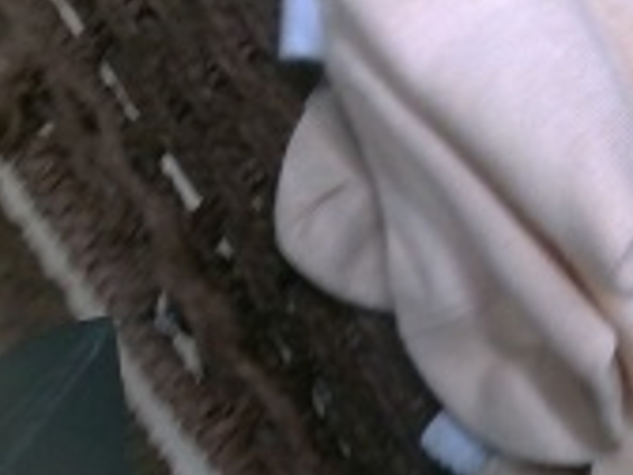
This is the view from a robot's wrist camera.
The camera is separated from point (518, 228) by 6.1 inches.
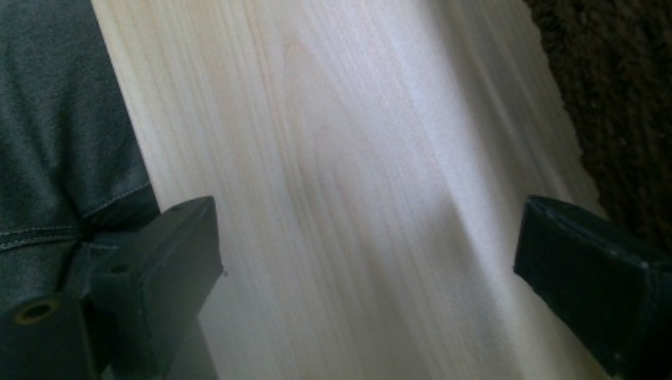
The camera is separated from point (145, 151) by 5.4 inches.
